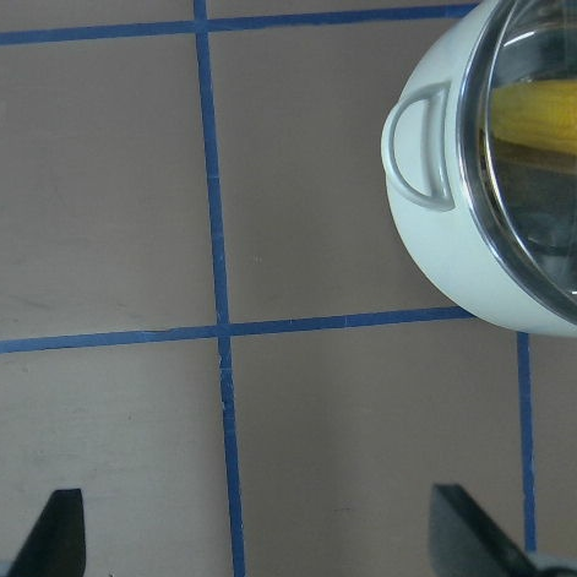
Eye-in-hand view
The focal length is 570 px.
Aligning the TCP with the corn requires a shift to the right.
The estimated depth of the corn from the camera is thirty-six centimetres.
